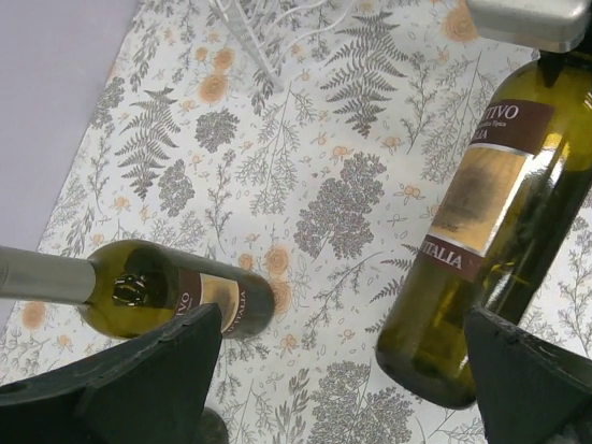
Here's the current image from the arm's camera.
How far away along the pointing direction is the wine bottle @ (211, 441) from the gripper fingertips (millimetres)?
around 54 millimetres
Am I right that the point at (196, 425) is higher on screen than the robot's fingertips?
no
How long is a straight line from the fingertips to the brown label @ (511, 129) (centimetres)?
around 14.9 centimetres
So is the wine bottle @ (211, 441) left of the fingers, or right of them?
left
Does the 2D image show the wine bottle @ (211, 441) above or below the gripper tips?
below
